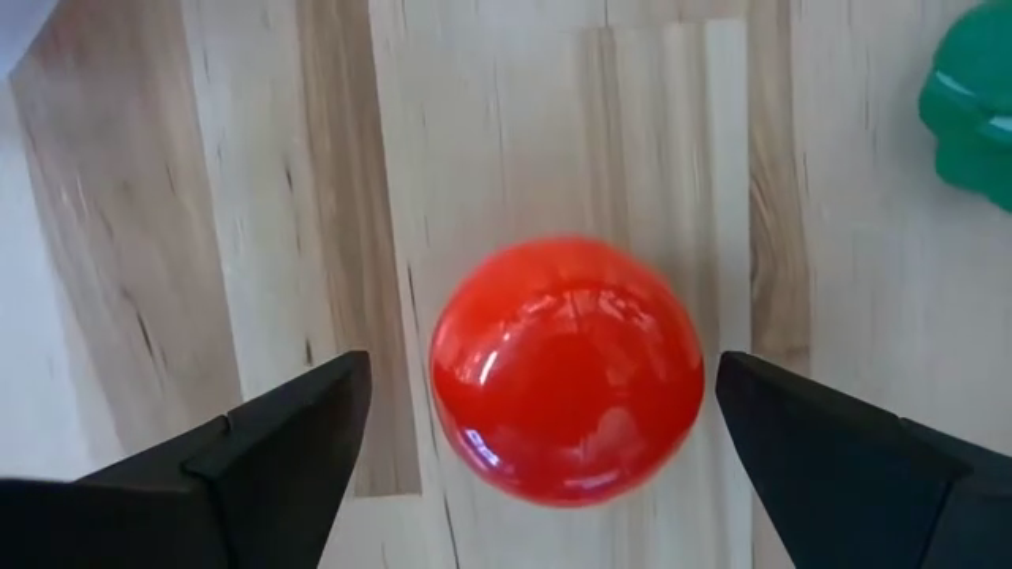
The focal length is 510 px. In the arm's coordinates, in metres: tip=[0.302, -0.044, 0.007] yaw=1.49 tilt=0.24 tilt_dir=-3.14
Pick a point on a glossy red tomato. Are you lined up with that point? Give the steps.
Glossy red tomato: pixel (566, 361)
Spot straight below the gripper: (557, 378)
Offset right in the image ≈ 0.001 m
Offset up in the image ≈ 0.008 m
Image right, in the arm's axes = (cos(yaw), sin(yaw)) = (cos(1.49), sin(1.49)) = (0.081, 0.997)
Image up, in the arm's axes = (-sin(yaw), cos(yaw)) = (-0.997, 0.081)
Move = offset right · image right + offset up · image up = 0.001 · (0.081, 0.997) + 0.008 · (-0.997, 0.081) = (-0.008, 0.002) m
New position = tip + move = (0.302, -0.044) + (-0.008, 0.002) = (0.294, -0.042) m
Distance to move = √((-0.008)² + 0.002²) = 0.008 m
Lined up (within 0.02 m)? 0.008 < 0.02, so yes
